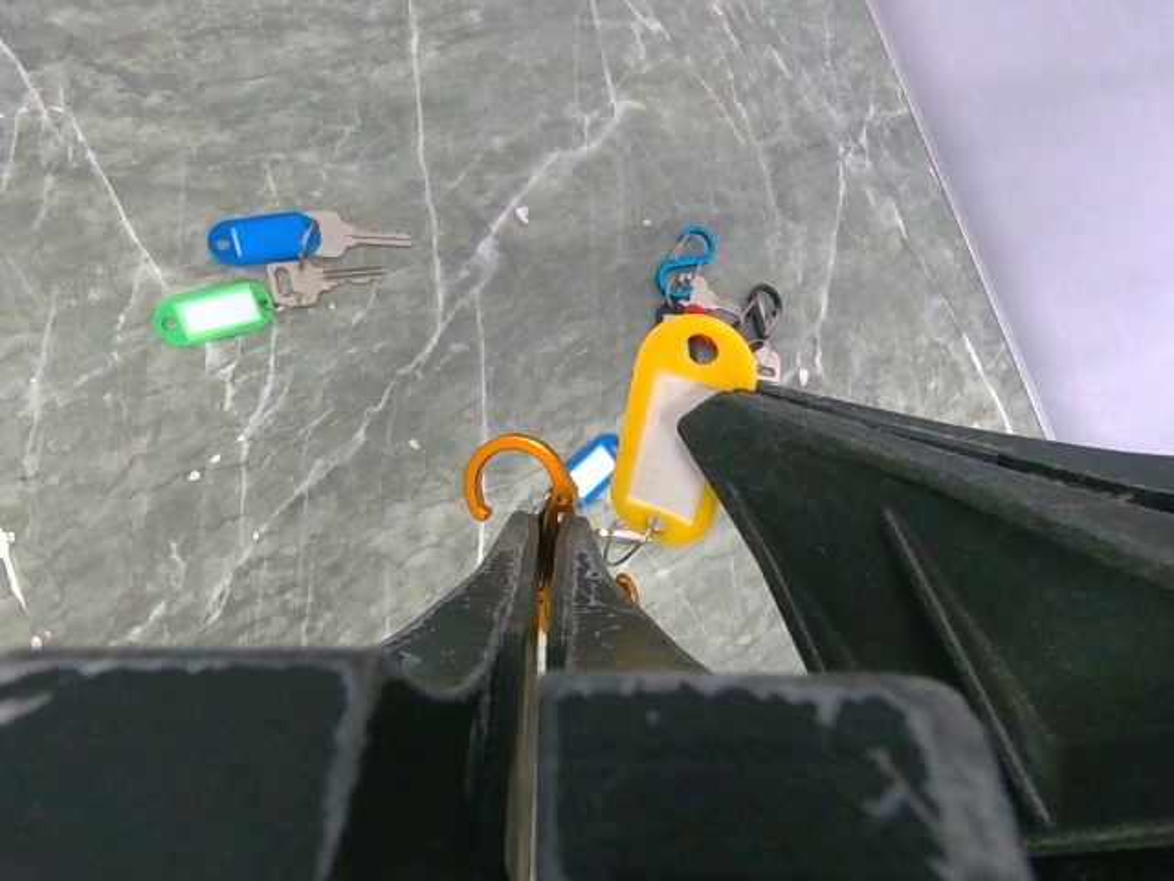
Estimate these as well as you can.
Q1. Okay, the yellow plastic key tag at column 663, row 496 versus the green-tagged key at column 213, row 312: which one's closer to the camera?
(A) the yellow plastic key tag
(B) the green-tagged key
A1. A

Q2. open gripper how much for the green-tagged key at column 213, row 312?
(A) 11 millimeters
(B) 23 millimeters
A2. B

Q3. What's the actual width across the blue-tagged key at column 283, row 237 (millimeters)?
A3. 22 millimeters

